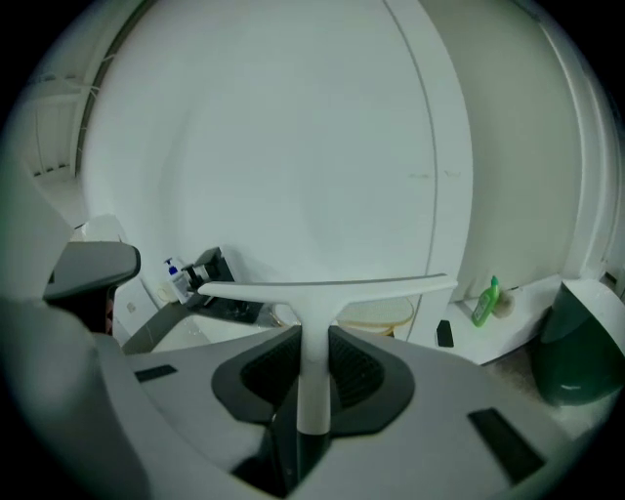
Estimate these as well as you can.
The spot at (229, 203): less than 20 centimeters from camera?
no
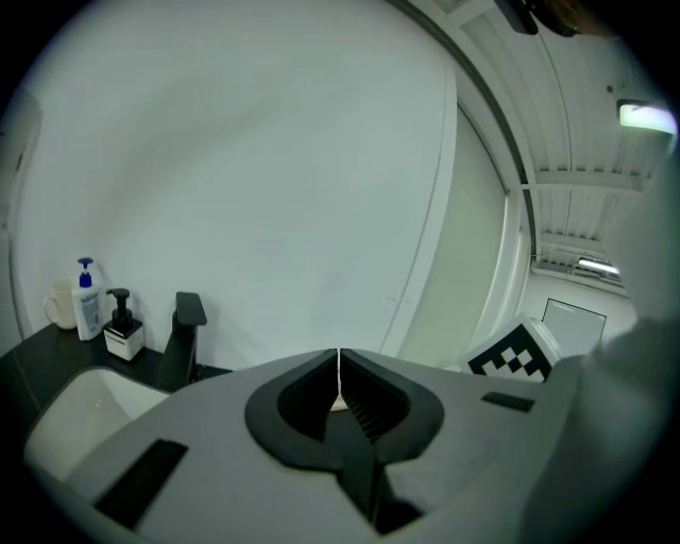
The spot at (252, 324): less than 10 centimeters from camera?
no
